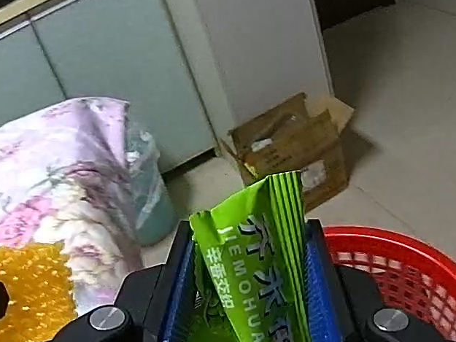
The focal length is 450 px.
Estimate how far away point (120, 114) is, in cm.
60.2
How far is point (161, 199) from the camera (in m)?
1.25
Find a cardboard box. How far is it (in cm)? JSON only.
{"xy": [299, 133], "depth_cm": 115.3}
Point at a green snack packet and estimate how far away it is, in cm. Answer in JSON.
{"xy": [251, 330], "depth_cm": 9.9}
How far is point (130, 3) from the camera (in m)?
1.23
